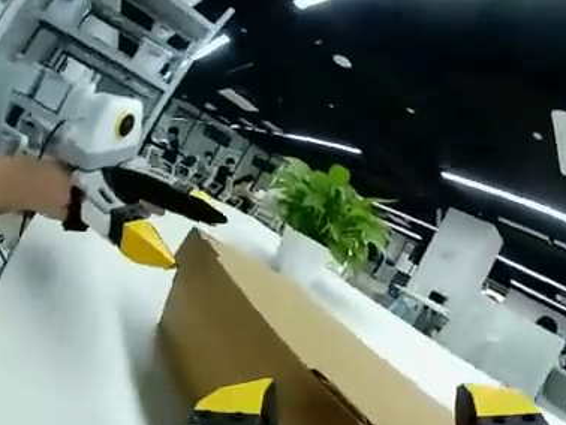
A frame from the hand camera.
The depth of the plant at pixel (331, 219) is 31.0 inches.
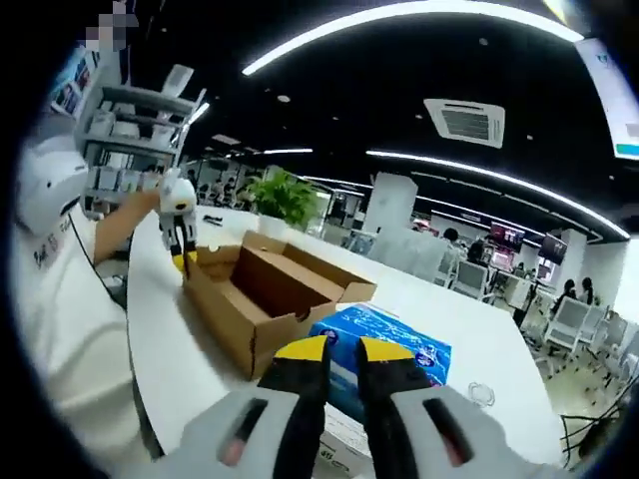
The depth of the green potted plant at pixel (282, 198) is 35.6 inches.
